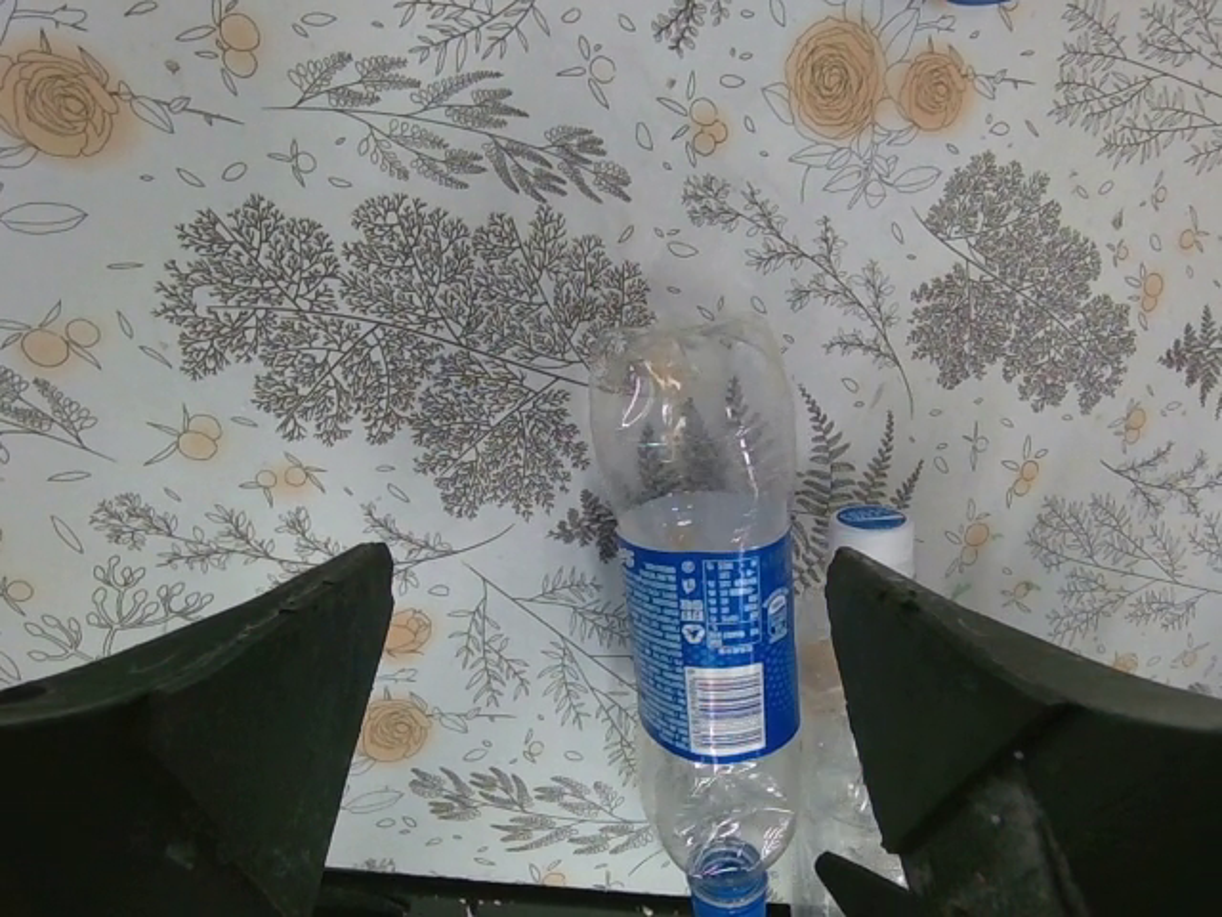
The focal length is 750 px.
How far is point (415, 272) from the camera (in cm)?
23.7
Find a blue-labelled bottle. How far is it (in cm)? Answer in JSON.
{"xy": [690, 402], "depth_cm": 27.4}
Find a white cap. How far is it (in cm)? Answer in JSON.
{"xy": [881, 533], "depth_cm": 25.8}
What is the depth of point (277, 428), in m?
0.237
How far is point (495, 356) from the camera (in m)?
0.250
